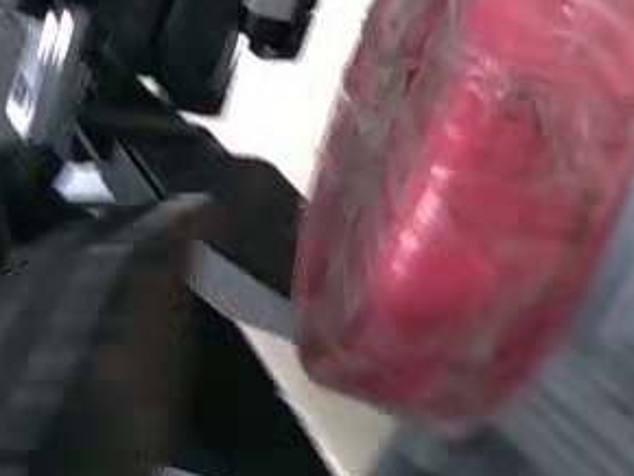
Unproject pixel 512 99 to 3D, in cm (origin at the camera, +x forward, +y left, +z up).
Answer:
(7.9, -1.8, 1.3)

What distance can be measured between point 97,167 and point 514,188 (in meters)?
0.083

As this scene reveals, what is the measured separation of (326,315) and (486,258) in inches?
0.91

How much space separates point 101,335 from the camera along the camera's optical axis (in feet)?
0.224

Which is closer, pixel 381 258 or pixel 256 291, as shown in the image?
pixel 381 258

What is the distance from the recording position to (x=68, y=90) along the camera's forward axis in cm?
14.7

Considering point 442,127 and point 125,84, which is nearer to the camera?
point 442,127

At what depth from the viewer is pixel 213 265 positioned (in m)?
0.123

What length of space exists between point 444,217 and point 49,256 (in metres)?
0.036

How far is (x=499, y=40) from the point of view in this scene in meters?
0.079

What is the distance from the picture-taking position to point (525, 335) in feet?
0.289

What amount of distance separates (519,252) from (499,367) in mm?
14

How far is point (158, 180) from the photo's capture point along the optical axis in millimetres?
137

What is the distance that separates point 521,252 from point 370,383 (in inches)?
0.90

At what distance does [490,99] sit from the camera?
0.259ft

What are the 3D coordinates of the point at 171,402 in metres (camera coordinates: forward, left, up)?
(0.084, 0.014, -0.015)

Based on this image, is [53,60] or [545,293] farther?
[53,60]

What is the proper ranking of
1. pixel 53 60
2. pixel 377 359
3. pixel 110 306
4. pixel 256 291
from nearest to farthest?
1. pixel 110 306
2. pixel 377 359
3. pixel 256 291
4. pixel 53 60

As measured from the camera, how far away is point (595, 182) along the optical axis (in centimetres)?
8.2

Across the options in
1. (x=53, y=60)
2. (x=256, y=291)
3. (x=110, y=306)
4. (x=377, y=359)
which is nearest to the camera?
(x=110, y=306)

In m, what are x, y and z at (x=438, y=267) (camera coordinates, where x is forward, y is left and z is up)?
(0.082, -0.012, -0.003)

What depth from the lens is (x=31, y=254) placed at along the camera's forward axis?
0.266 feet

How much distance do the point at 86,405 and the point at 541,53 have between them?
5.0 centimetres
